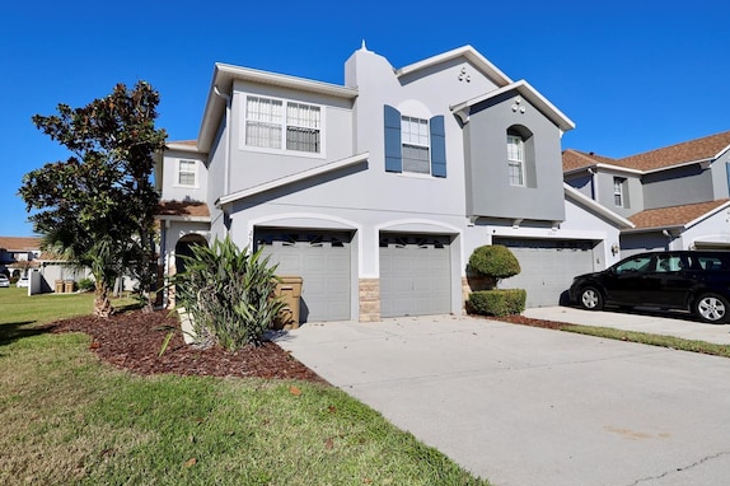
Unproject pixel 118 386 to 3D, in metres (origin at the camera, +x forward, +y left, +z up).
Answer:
(4.98, 3.00, -1.74)

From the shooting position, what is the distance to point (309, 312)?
10.6 m

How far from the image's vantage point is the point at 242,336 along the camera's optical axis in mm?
6734

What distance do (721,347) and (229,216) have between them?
404 inches

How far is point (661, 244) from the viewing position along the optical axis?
676 inches

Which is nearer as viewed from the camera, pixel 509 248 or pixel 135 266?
pixel 135 266

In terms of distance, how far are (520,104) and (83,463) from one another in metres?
14.1

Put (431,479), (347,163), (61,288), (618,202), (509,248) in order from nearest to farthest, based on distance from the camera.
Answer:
(431,479) → (347,163) → (509,248) → (618,202) → (61,288)

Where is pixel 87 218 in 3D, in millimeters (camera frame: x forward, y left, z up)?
(9949, 6843, 622)

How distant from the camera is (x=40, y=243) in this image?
10861mm

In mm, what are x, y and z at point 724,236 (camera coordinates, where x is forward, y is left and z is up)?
(17639, -15245, 323)

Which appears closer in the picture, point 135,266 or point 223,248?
point 223,248

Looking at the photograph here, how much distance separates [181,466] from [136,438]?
29.5 inches

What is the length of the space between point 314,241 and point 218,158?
4521 mm

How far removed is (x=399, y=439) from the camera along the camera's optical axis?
3.55 m

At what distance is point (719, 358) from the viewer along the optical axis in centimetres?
679

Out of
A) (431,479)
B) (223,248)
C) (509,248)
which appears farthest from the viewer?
(509,248)

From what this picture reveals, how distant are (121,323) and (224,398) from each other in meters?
6.90

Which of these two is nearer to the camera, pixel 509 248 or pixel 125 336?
pixel 125 336

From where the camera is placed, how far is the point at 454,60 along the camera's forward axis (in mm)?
13036

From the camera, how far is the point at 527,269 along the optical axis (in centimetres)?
1388

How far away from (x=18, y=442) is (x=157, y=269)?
31.7ft

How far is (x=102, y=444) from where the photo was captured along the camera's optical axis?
338 centimetres
